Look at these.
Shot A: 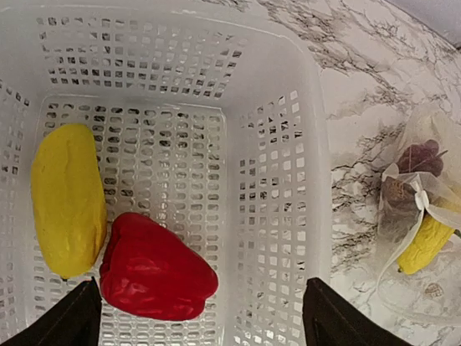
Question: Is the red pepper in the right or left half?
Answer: left

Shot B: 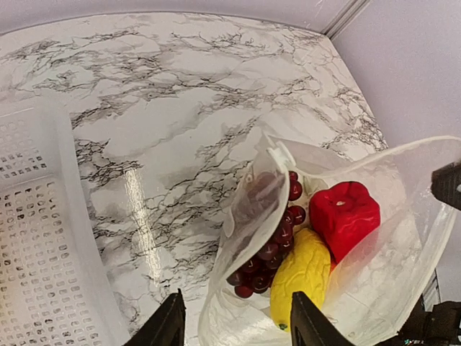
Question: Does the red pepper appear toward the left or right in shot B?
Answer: right

